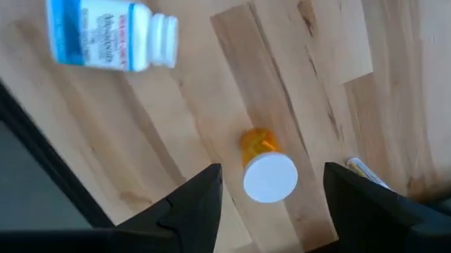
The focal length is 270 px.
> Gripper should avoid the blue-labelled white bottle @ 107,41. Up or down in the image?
down
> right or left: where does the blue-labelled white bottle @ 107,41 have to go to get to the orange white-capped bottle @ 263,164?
right
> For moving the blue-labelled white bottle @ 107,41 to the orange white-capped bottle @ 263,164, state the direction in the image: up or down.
down
